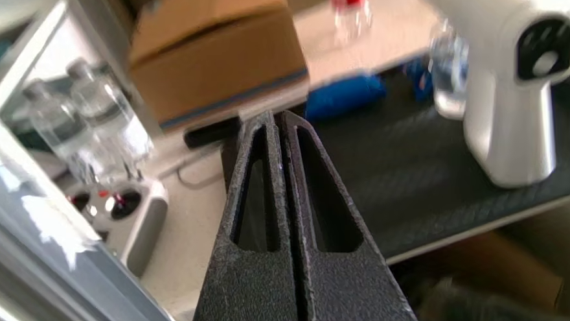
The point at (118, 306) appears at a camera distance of 38.0 cm.
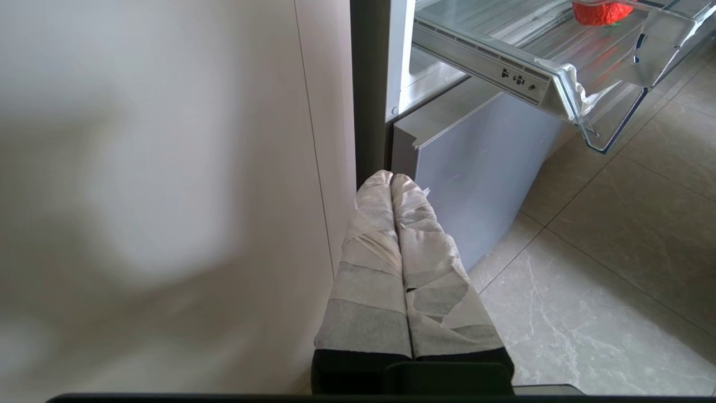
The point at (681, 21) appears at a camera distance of 29.0 cm.
